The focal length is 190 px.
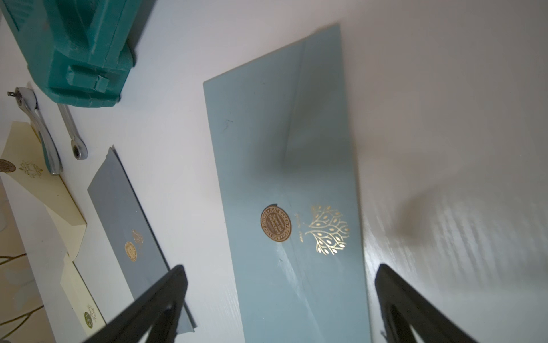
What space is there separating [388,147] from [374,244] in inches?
2.21

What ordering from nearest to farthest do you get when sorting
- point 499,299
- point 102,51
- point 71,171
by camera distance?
point 499,299, point 102,51, point 71,171

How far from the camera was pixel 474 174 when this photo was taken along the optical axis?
0.09m

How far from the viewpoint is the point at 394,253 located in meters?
0.12

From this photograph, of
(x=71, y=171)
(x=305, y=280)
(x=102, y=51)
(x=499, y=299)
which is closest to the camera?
(x=499, y=299)

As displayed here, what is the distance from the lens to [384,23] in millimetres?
101

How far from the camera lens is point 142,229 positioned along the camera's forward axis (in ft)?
0.76

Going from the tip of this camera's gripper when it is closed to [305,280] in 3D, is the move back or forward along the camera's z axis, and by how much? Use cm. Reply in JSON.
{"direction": "forward", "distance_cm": 4.8}

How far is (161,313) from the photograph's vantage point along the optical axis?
82 mm

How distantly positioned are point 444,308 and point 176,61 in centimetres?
25.3

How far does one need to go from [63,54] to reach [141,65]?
5.3 cm

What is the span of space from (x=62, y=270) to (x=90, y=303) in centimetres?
11.6

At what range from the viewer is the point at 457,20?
0.293 feet

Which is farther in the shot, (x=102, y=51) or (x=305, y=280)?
(x=102, y=51)

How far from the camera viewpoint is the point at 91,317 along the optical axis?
35.6cm

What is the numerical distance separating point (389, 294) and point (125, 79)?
28.1 centimetres

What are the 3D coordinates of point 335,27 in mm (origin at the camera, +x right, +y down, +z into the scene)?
(33, -76, 111)

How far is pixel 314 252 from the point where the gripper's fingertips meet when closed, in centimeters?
4.9

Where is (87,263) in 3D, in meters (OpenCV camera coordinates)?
(-0.328, 0.152, 0.329)

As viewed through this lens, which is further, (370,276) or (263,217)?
(263,217)

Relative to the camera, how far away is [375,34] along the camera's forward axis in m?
0.10

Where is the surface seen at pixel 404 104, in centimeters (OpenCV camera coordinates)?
(6.7, -3.2, 10.3)

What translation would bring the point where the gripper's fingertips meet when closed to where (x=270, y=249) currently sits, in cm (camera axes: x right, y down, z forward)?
(-0.7, 1.0, 5.8)

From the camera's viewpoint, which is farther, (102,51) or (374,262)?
(102,51)

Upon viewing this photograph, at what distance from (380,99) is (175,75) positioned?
16.9cm

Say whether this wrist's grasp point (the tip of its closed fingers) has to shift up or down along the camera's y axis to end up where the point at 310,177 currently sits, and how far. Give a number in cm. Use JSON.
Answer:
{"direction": "up", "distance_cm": 4.5}

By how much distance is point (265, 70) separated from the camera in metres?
0.13
